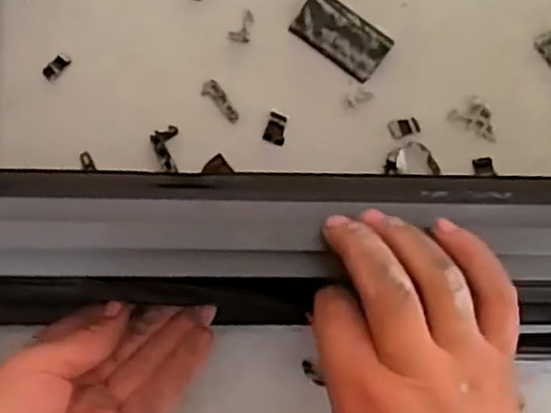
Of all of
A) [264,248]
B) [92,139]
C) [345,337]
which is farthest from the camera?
[92,139]

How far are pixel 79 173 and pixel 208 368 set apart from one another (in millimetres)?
130

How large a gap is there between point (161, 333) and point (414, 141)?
18.2 centimetres

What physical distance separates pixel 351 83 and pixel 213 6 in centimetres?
9.3

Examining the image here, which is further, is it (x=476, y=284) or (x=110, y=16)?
(x=110, y=16)

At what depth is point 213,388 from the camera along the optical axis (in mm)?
399

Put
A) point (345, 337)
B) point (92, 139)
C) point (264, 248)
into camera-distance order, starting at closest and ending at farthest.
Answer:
1. point (345, 337)
2. point (264, 248)
3. point (92, 139)

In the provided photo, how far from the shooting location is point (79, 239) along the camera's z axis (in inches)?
13.77

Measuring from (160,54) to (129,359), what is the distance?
0.177 metres

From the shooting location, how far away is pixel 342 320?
315 mm

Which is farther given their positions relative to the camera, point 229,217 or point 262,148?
point 262,148

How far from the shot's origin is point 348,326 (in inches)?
12.29

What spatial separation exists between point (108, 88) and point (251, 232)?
0.140 m

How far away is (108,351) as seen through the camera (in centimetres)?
35.4

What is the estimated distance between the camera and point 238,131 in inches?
16.72

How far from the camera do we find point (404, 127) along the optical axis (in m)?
0.432

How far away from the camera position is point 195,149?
420 millimetres

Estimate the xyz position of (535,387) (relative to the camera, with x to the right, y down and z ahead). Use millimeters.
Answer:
(150, 104, 426)

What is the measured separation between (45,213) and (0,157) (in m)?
0.075

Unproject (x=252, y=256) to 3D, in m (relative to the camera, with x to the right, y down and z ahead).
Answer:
(-0.011, 0.023, 0.347)

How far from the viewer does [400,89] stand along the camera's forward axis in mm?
438

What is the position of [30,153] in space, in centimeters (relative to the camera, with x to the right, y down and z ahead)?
(-13.7, -3.0, 40.8)

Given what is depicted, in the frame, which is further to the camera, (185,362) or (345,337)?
(185,362)
